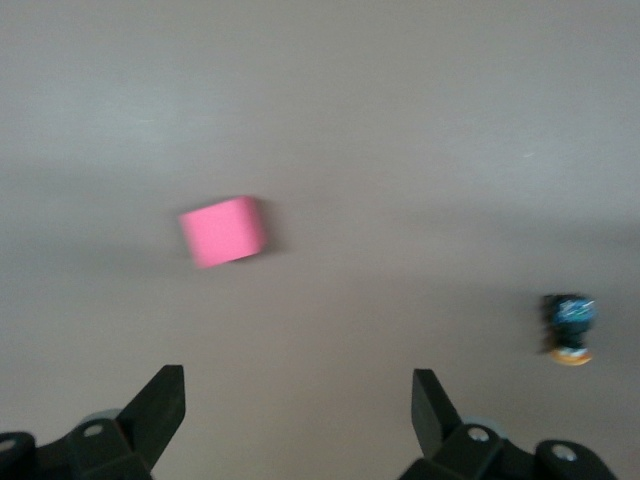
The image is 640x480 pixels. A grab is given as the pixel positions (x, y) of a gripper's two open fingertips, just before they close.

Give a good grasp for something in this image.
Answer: [[532, 321], [597, 320]]

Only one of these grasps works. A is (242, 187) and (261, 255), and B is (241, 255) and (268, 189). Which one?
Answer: A

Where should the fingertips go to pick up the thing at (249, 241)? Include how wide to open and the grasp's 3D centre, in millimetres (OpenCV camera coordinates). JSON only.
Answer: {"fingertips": [[190, 238], [267, 225]], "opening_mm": 86, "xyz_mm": [-103, -14, 424]}

